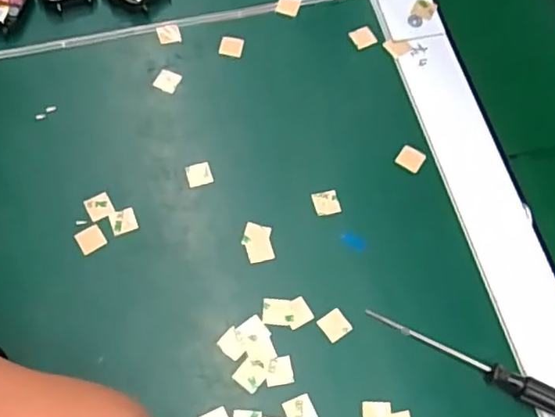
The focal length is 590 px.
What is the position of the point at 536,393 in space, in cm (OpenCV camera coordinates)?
(13.9, 10.0, 32.1)

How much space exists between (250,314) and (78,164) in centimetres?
15.1

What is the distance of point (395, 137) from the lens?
0.402 m

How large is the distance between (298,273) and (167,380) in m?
0.099

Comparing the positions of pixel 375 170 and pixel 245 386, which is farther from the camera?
pixel 375 170

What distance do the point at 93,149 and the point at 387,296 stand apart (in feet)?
0.686

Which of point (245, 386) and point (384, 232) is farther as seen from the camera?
point (384, 232)

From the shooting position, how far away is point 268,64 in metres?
0.425

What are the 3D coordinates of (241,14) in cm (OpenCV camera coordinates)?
(-2.7, -13.6, 43.8)

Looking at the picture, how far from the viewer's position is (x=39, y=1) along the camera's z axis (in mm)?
424

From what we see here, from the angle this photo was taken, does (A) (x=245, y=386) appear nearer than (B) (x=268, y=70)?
Yes

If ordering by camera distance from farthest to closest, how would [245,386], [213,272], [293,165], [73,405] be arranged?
[293,165], [213,272], [245,386], [73,405]

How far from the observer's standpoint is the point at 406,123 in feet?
1.332

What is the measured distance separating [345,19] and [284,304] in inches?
8.60

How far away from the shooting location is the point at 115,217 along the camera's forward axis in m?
0.360

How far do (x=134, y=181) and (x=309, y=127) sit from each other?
0.121m

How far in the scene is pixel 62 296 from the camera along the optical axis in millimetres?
337

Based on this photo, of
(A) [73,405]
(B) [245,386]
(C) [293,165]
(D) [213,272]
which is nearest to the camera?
(A) [73,405]

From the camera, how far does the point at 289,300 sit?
344mm

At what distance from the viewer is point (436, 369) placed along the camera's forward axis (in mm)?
332

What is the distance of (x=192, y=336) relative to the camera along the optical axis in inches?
12.98

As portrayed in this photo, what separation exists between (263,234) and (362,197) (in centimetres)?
6.8

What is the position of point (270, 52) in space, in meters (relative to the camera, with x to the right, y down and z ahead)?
(-0.007, -0.107, 0.431)
